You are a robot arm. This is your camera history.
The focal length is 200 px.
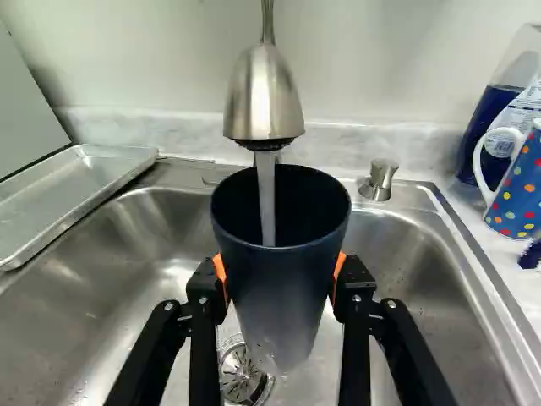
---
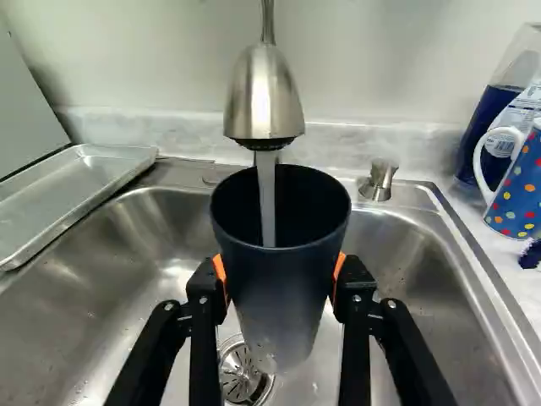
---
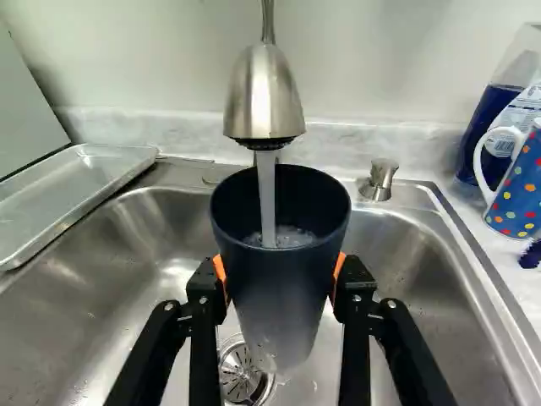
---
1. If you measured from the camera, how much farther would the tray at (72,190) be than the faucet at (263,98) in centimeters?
The depth offset of the tray at (72,190) relative to the faucet at (263,98) is 25.2 centimeters.
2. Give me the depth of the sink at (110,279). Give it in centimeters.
From where the picture was taken, the sink at (110,279) is about 35.6 centimeters away.
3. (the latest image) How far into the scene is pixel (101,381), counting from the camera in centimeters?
Looking through the camera, pixel (101,381) is about 32.1 centimeters away.
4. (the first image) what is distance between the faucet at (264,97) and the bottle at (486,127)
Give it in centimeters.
A straight line from the faucet at (264,97) to the bottle at (486,127) would be 35.3 centimeters long.
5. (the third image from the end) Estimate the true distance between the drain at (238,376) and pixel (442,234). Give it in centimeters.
As the crow flies, the drain at (238,376) to pixel (442,234) is 39.4 centimeters.
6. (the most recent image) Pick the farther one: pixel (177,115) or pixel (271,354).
Between pixel (271,354) and pixel (177,115), the one that lies farther from the camera is pixel (177,115).
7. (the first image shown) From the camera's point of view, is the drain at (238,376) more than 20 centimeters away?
yep
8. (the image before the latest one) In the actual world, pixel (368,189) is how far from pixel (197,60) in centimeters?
Pixel (368,189) and pixel (197,60) sit about 39.1 centimeters from each other.
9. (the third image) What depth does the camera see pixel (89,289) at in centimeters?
From the lens, pixel (89,289) is about 32.3 centimeters away.
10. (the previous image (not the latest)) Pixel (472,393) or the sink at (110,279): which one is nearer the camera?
For pixel (472,393) versus the sink at (110,279), closer to the camera is pixel (472,393).
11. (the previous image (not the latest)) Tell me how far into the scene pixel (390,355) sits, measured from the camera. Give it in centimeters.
Pixel (390,355) has a depth from the camera of 11.0 centimeters.
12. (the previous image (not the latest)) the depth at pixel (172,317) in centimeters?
Measured from the camera, pixel (172,317) is 11.4 centimeters away.
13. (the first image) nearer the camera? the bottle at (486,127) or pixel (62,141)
Comparing the bottle at (486,127) with pixel (62,141), the nearer to the camera is the bottle at (486,127).
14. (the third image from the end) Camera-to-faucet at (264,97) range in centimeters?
The camera's distance to the faucet at (264,97) comes out to 11.4 centimeters.
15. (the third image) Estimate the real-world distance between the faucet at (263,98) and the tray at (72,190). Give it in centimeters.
The faucet at (263,98) and the tray at (72,190) sit about 45.0 centimeters from each other.
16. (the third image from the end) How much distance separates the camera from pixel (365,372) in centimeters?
The estimated depth of pixel (365,372) from the camera is 8.7 centimeters.
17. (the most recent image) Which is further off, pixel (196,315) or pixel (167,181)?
Of pixel (196,315) and pixel (167,181), the one with the larger depth is pixel (167,181).
